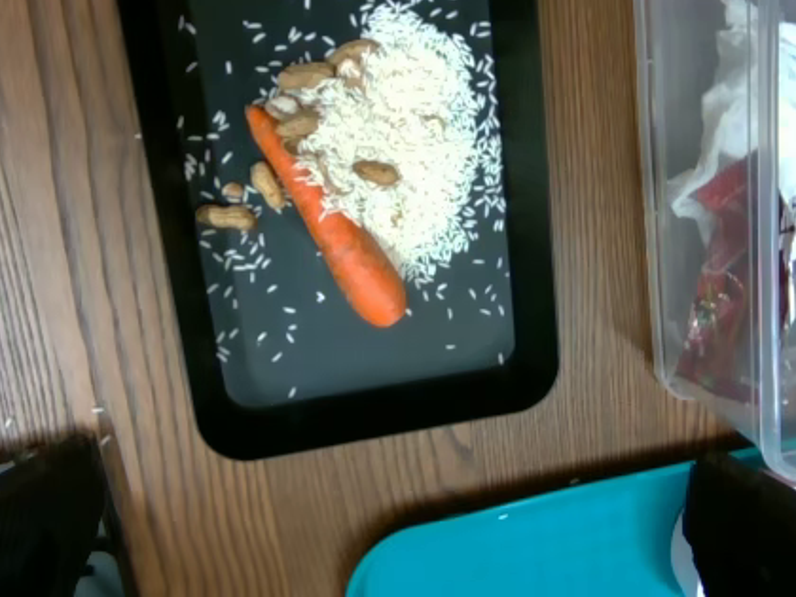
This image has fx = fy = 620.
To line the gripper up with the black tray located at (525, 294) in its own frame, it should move 7.3 cm to the right and 10.1 cm down.
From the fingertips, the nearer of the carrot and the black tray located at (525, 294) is the carrot.
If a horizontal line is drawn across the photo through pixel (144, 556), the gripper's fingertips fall above it.
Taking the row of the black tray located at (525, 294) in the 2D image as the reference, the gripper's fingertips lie below it.
